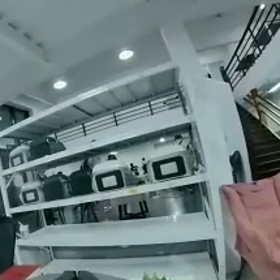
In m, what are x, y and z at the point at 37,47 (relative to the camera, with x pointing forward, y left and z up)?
(2.126, 1.174, 1.193)

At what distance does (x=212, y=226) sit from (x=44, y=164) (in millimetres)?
1627

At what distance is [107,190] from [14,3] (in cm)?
196.8

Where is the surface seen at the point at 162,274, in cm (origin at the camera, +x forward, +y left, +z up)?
(163.5, -27.8, -123.1)

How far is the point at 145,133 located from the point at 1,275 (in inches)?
50.37

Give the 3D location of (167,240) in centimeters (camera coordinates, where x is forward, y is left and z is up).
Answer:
(144.0, -24.5, -75.9)

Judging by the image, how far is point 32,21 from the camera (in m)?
1.80

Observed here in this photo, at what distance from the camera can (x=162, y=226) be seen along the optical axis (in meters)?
1.74

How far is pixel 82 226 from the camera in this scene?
206.3 centimetres

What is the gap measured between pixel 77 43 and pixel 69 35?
0.14m

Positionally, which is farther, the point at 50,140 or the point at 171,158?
the point at 50,140

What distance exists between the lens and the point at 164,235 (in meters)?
1.51

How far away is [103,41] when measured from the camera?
2319 millimetres

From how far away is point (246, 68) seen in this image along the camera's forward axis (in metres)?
6.43

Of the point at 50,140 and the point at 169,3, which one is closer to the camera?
the point at 50,140

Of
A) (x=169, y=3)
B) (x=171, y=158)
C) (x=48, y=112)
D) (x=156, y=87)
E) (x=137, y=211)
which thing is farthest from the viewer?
(x=137, y=211)

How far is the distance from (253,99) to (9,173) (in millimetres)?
6659

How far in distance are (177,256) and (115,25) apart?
2719 millimetres

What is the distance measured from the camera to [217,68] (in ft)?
27.32

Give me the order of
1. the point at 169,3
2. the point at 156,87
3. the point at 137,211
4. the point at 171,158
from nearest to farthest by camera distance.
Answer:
the point at 171,158 < the point at 156,87 < the point at 169,3 < the point at 137,211

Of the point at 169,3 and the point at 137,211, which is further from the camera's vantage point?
the point at 137,211

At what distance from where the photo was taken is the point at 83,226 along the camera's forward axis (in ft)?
6.77

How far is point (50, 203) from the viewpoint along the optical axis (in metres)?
1.59
